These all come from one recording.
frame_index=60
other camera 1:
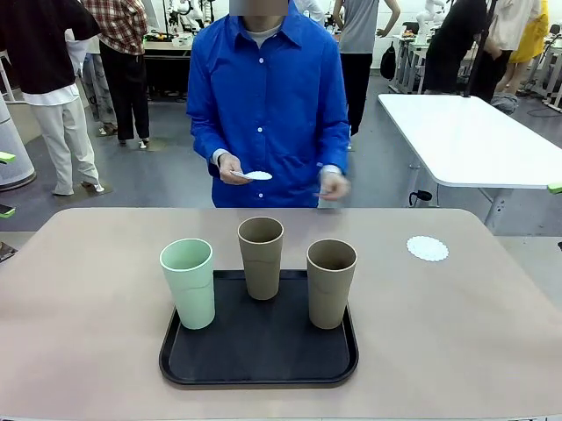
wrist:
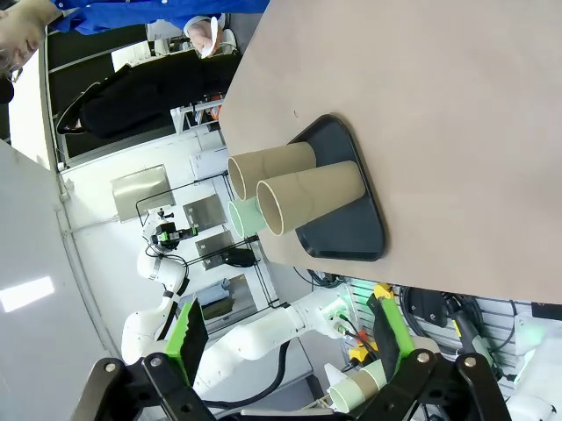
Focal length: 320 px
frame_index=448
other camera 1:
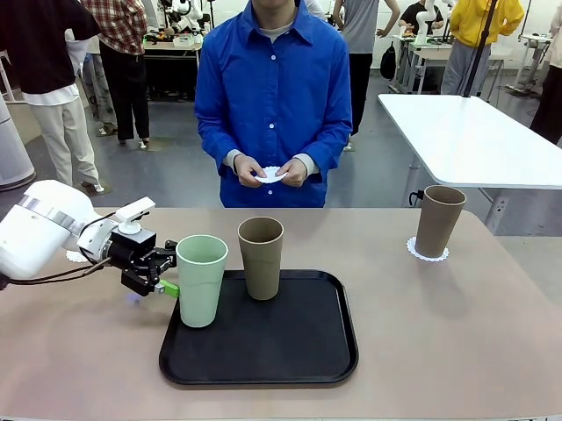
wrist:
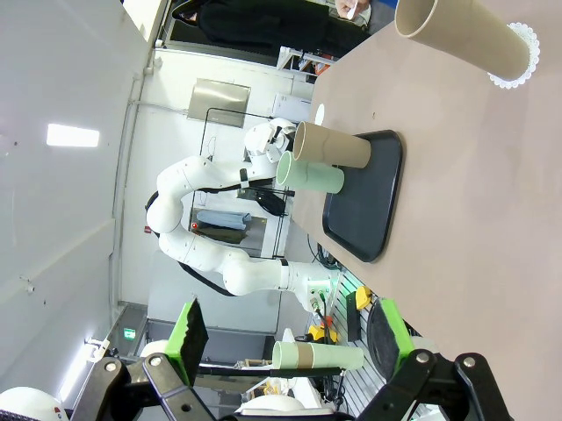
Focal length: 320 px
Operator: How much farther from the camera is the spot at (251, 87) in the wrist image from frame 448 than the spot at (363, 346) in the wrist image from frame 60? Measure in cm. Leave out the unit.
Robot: 327.6
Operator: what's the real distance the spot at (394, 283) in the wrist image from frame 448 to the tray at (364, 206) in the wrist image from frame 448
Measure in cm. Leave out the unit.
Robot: 20.1
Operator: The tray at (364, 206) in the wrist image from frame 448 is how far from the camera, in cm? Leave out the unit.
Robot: 66.5
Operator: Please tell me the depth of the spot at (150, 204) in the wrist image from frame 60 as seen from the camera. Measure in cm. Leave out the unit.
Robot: 402.6
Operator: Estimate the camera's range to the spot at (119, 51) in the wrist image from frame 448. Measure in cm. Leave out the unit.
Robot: 306.5
